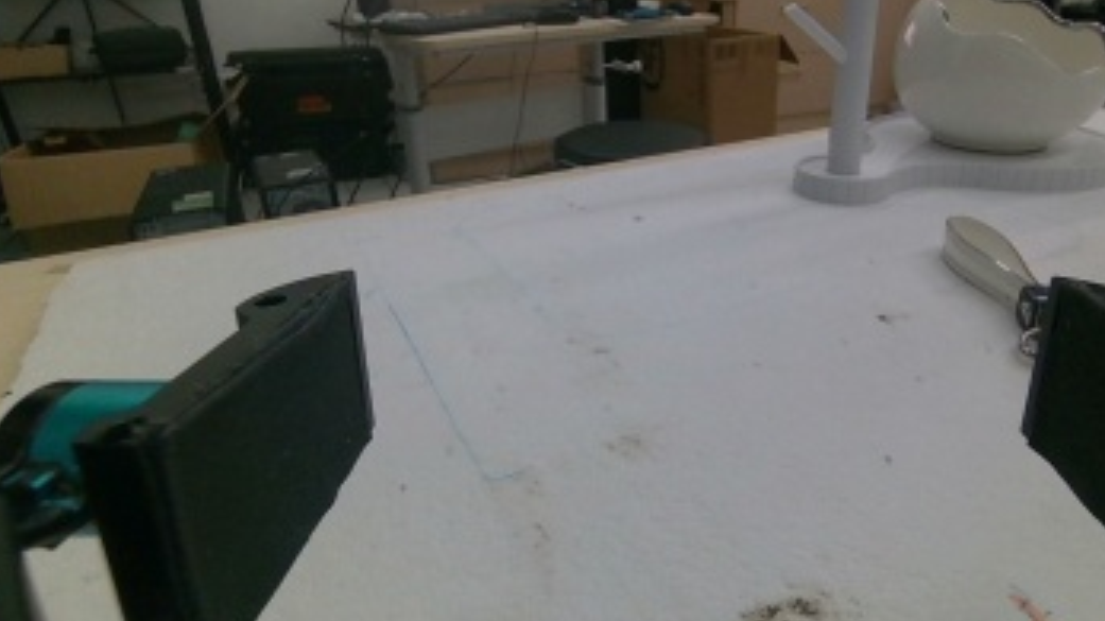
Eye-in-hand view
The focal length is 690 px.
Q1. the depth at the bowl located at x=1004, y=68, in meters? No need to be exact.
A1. 0.41 m

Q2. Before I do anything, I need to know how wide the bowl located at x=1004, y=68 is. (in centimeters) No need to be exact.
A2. 13 cm

